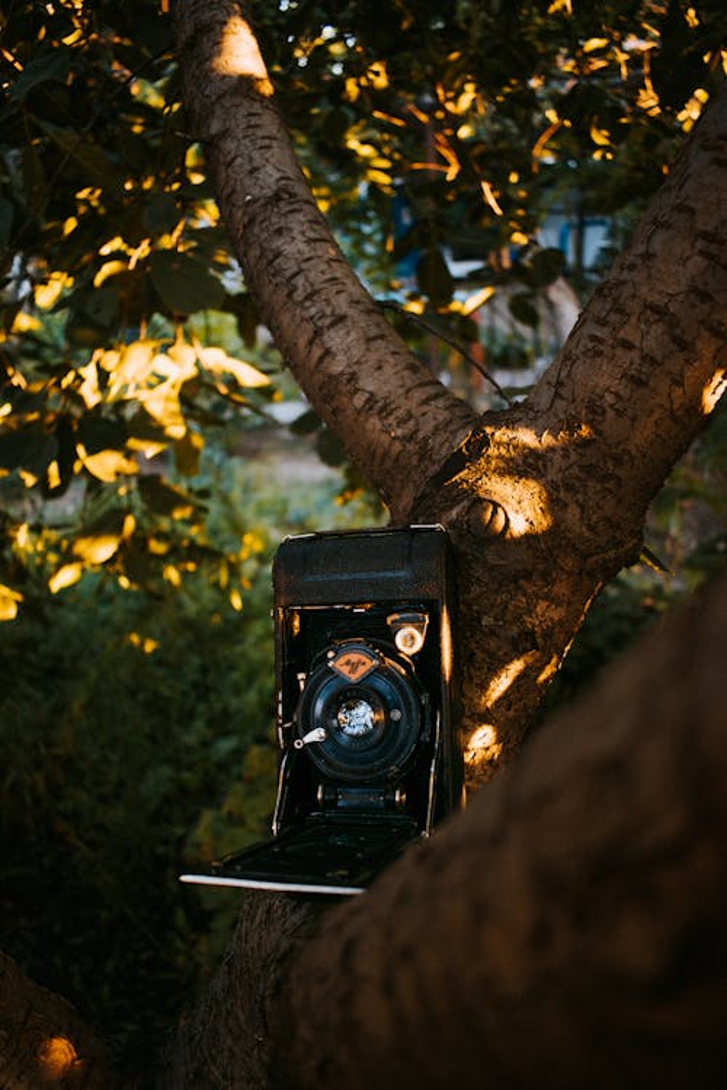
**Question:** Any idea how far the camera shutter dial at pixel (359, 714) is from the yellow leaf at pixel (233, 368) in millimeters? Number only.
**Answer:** 268

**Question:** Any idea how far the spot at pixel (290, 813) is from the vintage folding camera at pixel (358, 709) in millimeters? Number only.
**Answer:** 60

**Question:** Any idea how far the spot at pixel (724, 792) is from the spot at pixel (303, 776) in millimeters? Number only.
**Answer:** 339

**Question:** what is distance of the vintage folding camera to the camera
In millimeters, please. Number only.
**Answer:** 712

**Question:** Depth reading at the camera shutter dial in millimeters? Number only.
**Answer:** 711

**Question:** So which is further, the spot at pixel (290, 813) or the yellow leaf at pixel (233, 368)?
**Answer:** yellow leaf at pixel (233, 368)

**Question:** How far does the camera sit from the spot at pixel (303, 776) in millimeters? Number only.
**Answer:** 726

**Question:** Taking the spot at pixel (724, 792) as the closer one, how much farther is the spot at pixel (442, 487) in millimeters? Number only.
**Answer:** 302

